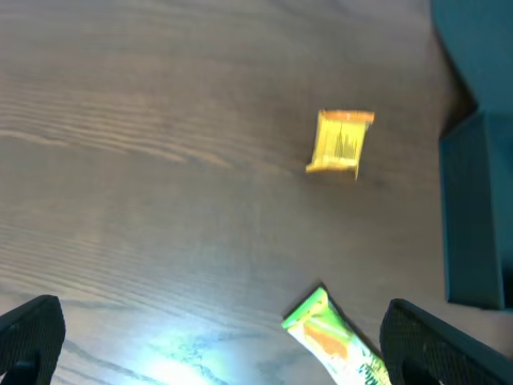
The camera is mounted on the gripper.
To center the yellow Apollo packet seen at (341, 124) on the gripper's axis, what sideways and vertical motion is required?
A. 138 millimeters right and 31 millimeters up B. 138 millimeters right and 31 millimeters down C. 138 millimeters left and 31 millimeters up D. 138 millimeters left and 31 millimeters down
B
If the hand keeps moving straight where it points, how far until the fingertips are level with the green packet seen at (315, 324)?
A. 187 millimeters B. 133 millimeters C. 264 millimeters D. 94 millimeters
A
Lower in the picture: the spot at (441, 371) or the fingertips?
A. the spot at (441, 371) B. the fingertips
A
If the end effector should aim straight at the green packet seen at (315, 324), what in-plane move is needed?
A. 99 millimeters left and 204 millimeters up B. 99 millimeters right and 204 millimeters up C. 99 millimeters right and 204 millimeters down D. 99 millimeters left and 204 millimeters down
C
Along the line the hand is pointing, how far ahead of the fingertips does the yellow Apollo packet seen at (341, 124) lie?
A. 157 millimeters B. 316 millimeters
B
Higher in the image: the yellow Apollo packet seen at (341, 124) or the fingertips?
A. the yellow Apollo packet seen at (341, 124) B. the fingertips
A
